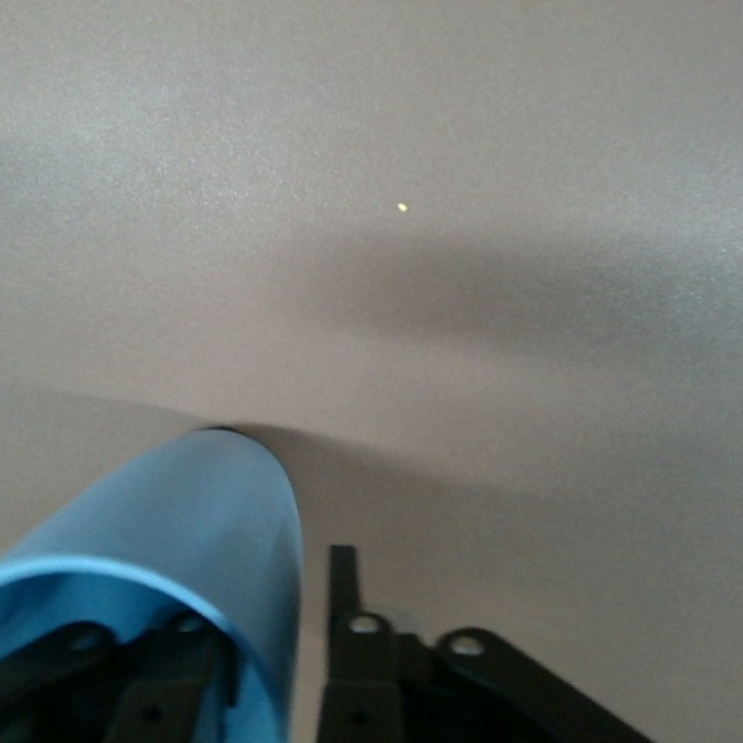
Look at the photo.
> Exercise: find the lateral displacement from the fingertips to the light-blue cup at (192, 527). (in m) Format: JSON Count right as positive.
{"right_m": -0.019}
